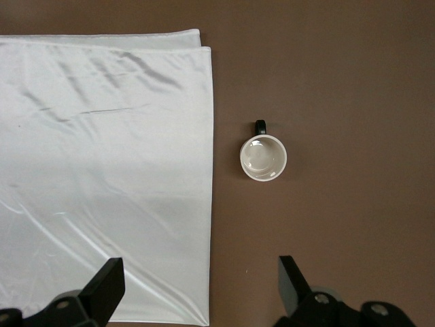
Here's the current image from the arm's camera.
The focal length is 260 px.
Question: Need to know the nearer one: the spot at pixel <122, 294> or the mug near <263, 158>. Use a full sentence.
Answer: From the camera's viewpoint, the closer of the spot at pixel <122, 294> and the mug near <263, 158> is the spot at pixel <122, 294>.

Question: Tell me the distance from the camera to the cloth near <101, 171>. Use a full sentence.
Answer: The depth at the cloth near <101, 171> is 24.8 inches.

Question: Camera-to-spot at pixel <28, 171> range? Use a full sentence.
Answer: The estimated depth of the spot at pixel <28, 171> from the camera is 24.9 inches.

